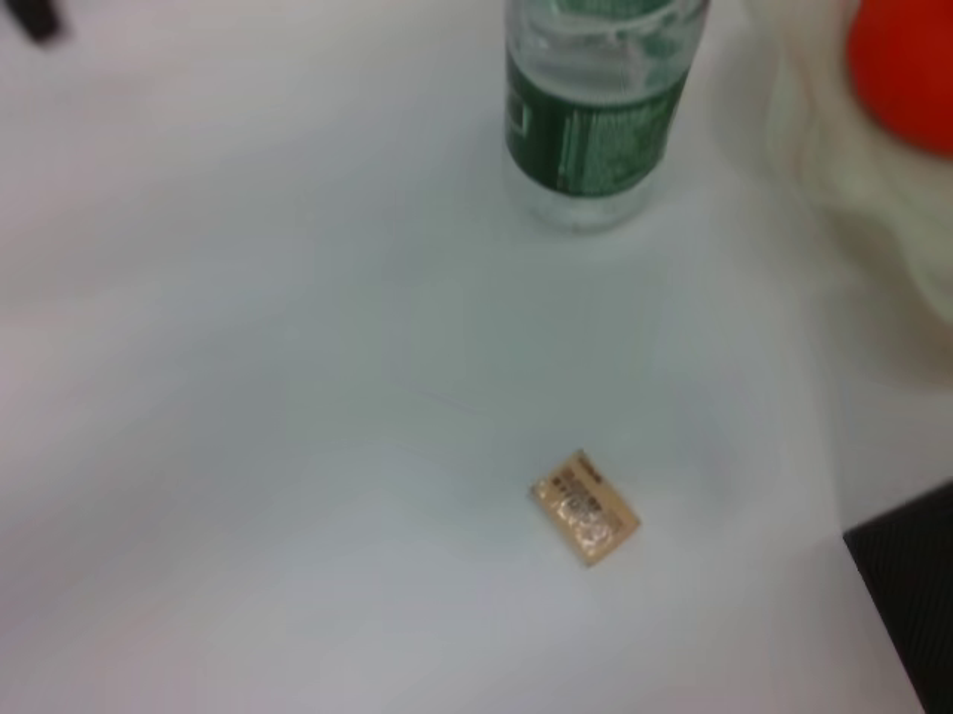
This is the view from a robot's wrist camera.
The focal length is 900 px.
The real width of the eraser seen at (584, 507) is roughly 3.1 cm.
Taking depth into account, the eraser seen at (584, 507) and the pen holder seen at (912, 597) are 9.9 cm apart.
